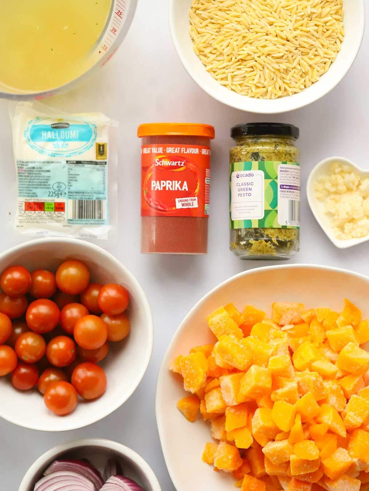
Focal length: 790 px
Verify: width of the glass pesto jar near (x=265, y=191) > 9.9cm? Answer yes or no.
No

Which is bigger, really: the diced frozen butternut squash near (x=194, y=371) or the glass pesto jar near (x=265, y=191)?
The glass pesto jar

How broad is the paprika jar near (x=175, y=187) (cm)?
6.2cm

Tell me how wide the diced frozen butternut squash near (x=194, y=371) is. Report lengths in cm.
2.2cm

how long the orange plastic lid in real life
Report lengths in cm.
6.9cm

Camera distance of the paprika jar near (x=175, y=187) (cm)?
71.6cm

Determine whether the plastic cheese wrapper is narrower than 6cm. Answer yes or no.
No

